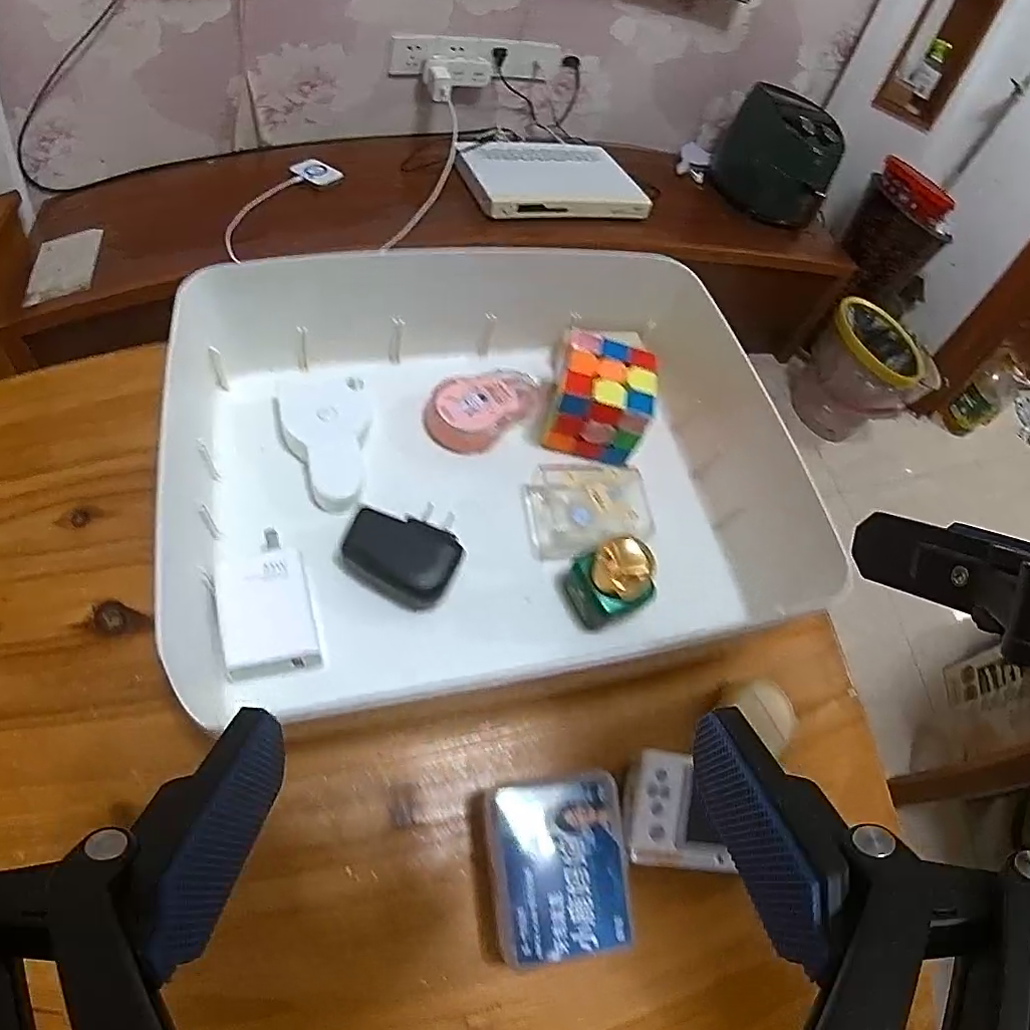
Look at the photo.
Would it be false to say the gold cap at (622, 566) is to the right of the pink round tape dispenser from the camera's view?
no
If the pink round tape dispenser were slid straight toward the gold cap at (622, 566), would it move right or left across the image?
right
